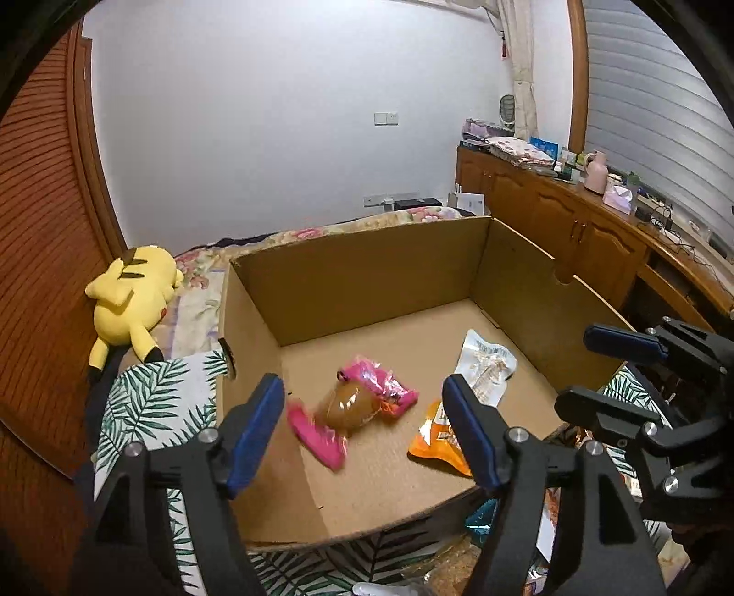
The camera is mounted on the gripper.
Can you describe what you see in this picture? I see a cardboard box holding two packaged items in front of my gripper, in a room with a plush toy, a bed and a wooden cabinet.
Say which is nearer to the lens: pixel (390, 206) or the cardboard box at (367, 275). The cardboard box at (367, 275)
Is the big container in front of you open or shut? It is open at the top.
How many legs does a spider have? Eight legs
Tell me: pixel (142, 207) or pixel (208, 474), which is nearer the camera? Pixel (208, 474)
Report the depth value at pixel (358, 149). ~1.67 m
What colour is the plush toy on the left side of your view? The plush toy is mostly yellow.
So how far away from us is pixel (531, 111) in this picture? ~1.31 m
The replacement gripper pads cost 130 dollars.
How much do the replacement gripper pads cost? 130 dollars
